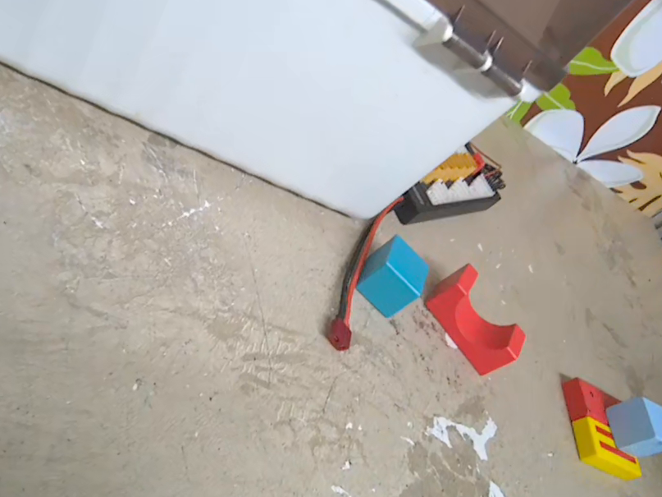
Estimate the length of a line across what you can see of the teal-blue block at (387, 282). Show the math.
Real span: about 4.0 cm
Edge pixels: (369, 301), (417, 253)
Span in the image = sqrt((417 - 369)^2 + (301 - 253)^2) = 68 px
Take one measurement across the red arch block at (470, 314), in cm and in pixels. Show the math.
Real span: about 6.7 cm
Edge pixels: (443, 279), (509, 363)
Span in the image = sqrt((509 - 443)^2 + (363 - 279)^2) = 107 px
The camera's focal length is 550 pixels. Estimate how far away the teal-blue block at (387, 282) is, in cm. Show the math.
Distance from the camera = focal length * real span / span in the image = 550 * 4.0 / 68 = 32.4 cm
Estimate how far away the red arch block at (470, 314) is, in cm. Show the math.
Distance from the camera = focal length * real span / span in the image = 550 * 6.7 / 107 = 34.4 cm
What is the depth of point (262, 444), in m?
0.25
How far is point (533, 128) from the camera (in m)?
0.72
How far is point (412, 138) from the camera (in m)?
0.30
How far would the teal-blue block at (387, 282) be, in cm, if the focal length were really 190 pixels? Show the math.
Distance from the camera = focal length * real span / span in the image = 190 * 4.0 / 68 = 11.2 cm
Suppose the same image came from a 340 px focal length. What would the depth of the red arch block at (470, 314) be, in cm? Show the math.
Distance from the camera = focal length * real span / span in the image = 340 * 6.7 / 107 = 21.3 cm
